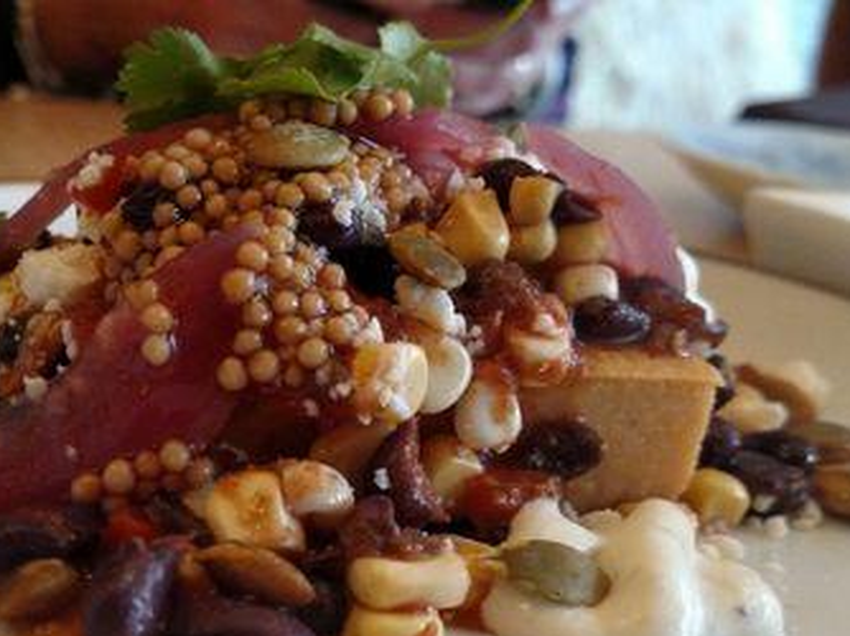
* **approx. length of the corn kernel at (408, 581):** 0.5 inches
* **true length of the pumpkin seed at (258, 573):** 0.5 inches
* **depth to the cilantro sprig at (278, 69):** 9.9 inches
